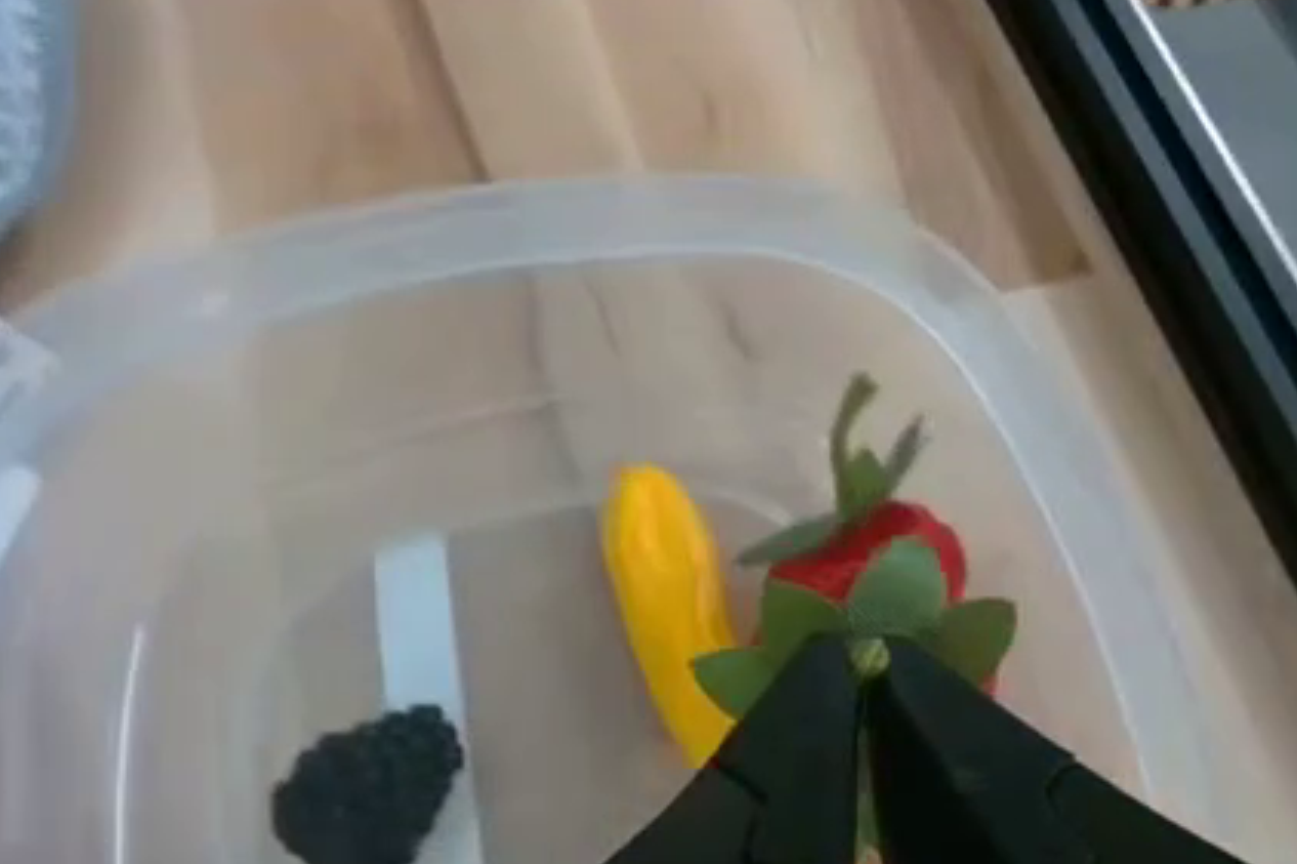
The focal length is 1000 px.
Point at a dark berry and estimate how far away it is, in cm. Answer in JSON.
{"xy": [370, 794], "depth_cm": 14.1}
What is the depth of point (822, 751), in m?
0.08
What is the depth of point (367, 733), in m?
0.15
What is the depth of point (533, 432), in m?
0.19
